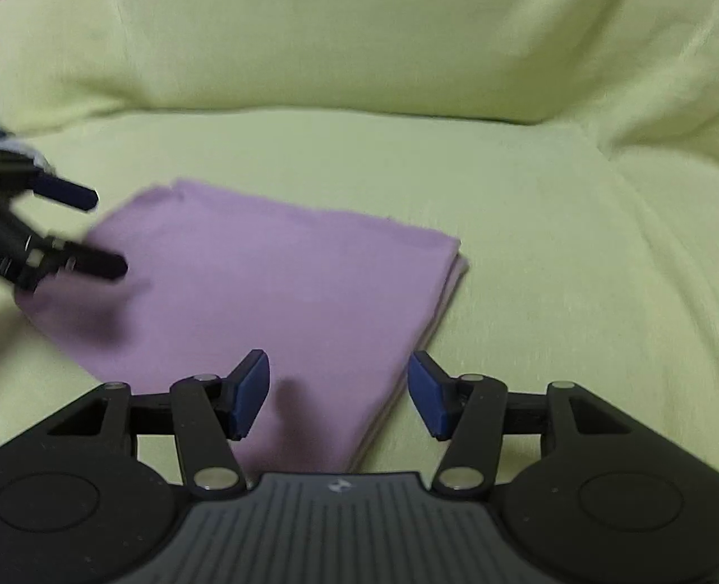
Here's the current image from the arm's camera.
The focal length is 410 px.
| range to pixel column 263, row 284 (cm) | 24 |
| closer to camera (pixel column 598, row 453 vs pixel column 335, row 330) | pixel column 598, row 453 |
| camera-nearest of pixel column 627, row 181 and pixel column 155, row 45 | pixel column 627, row 181 |
